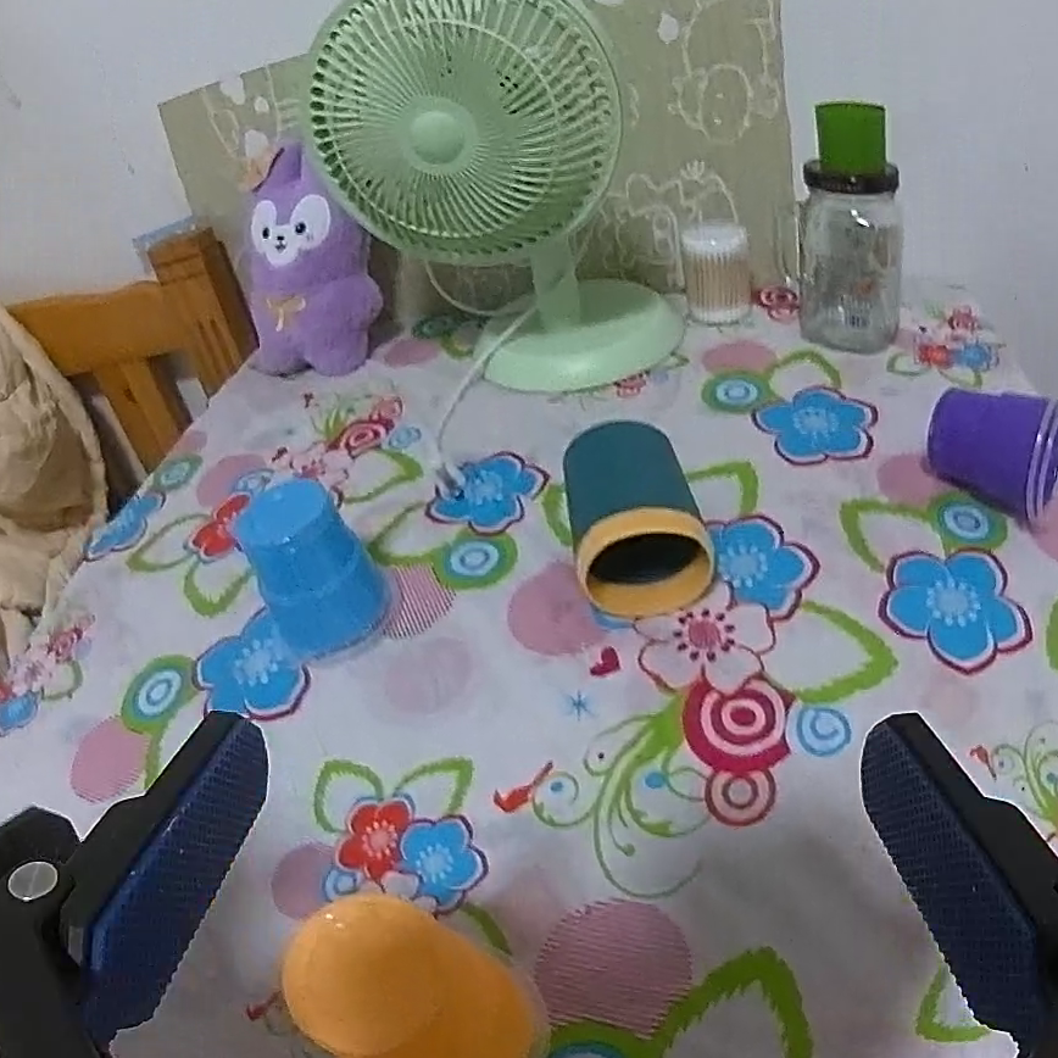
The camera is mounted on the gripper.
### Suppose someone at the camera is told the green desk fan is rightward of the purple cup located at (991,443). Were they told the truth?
no

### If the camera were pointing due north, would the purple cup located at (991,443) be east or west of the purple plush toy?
east

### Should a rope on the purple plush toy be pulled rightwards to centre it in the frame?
yes

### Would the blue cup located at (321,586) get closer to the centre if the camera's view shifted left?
yes

